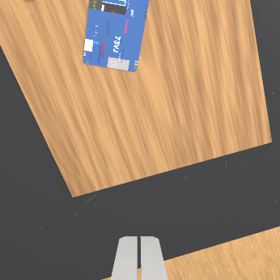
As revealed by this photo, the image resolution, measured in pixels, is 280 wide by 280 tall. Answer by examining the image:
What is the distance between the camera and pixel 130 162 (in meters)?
0.369

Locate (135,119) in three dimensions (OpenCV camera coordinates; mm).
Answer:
(-5, -22, 348)

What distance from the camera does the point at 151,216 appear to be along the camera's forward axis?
40.3 centimetres

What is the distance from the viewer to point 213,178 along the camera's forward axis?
0.383m

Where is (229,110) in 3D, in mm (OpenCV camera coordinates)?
(94, -31, 347)

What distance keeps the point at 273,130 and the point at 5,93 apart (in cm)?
28.8

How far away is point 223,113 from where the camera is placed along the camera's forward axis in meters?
0.349

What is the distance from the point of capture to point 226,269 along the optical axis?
5.115 feet

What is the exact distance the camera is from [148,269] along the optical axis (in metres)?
0.088

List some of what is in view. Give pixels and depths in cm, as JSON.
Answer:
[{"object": "card", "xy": [116, 19], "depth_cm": 30.6}]

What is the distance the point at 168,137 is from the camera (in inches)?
14.10

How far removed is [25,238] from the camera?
41.3cm
